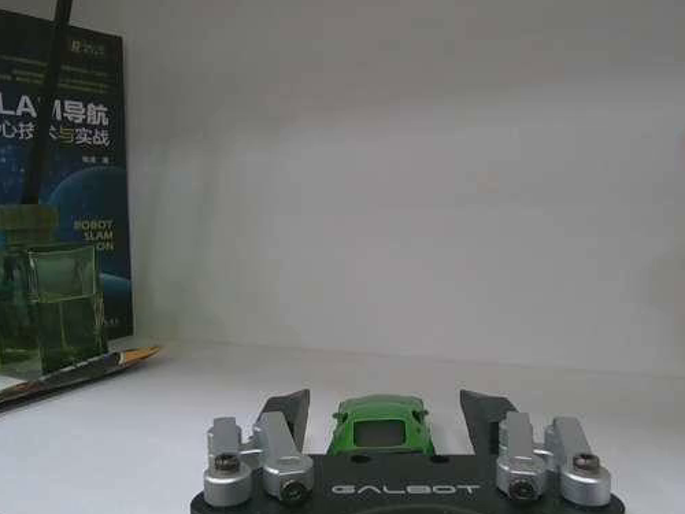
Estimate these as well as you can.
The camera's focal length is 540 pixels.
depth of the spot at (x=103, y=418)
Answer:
around 27.7cm
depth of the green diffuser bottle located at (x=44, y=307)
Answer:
around 34.4cm
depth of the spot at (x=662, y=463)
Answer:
around 18.9cm
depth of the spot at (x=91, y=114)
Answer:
around 45.0cm
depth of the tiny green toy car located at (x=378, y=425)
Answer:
around 19.9cm
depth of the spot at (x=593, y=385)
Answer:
around 27.7cm
